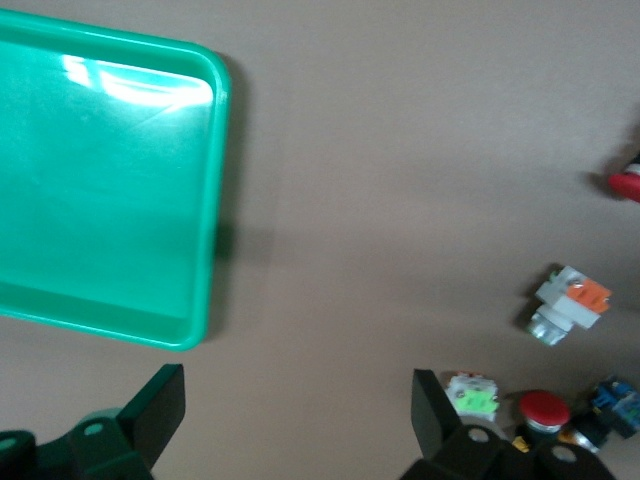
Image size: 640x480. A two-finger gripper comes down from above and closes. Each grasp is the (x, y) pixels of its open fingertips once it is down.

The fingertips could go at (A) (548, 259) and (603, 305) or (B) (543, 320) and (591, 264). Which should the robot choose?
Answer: A

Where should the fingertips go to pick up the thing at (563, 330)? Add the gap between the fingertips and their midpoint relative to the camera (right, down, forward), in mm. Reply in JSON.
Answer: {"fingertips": [[527, 267], [598, 325]], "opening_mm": 85, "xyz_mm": [202, 44, 324]}

